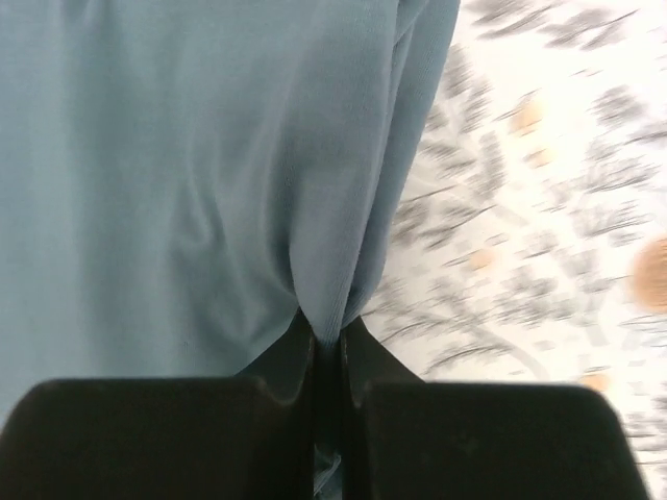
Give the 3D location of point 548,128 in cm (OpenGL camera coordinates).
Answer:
(9.7, 5.7, -18.2)

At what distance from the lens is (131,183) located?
183mm

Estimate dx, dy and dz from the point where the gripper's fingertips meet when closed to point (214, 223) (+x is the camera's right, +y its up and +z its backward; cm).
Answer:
(-5.0, 3.3, -2.6)

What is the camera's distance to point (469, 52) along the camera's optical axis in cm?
17.5

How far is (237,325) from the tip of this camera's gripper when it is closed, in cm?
5.2

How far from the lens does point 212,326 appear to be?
18.3cm

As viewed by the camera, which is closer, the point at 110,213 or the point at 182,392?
the point at 182,392

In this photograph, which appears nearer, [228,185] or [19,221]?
[228,185]

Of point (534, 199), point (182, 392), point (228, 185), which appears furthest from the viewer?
point (534, 199)

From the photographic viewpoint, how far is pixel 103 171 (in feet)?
0.601

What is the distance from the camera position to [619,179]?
18.7 cm

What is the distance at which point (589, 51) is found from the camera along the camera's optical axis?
0.175 m

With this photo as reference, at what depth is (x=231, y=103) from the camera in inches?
6.65

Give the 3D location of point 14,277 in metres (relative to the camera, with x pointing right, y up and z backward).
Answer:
(-0.155, -0.011, -0.196)

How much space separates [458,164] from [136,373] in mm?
181

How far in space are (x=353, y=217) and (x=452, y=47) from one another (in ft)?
0.329

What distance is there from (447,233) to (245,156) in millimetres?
98

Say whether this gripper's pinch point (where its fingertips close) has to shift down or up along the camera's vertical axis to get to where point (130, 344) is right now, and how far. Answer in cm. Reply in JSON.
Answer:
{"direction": "down", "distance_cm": 2.3}

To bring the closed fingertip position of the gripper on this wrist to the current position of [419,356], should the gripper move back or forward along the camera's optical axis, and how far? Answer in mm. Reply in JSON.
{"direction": "forward", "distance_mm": 58}

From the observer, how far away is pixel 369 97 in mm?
140

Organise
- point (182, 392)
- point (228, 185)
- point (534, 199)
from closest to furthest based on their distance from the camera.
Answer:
point (182, 392)
point (228, 185)
point (534, 199)

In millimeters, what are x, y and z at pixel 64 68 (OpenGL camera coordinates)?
(-117, 81, -175)

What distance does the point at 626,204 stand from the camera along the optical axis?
0.624 ft

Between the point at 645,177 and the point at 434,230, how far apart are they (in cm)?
10.0

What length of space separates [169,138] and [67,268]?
0.080 meters

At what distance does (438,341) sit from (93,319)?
0.551 ft

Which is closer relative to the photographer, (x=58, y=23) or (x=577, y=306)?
(x=58, y=23)
